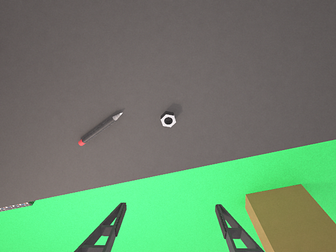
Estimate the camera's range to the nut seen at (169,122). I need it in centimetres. The depth is 40.9 cm.
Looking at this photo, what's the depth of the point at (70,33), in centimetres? That's 30.7 cm.
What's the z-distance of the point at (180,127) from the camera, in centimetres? 42.7 cm or so.
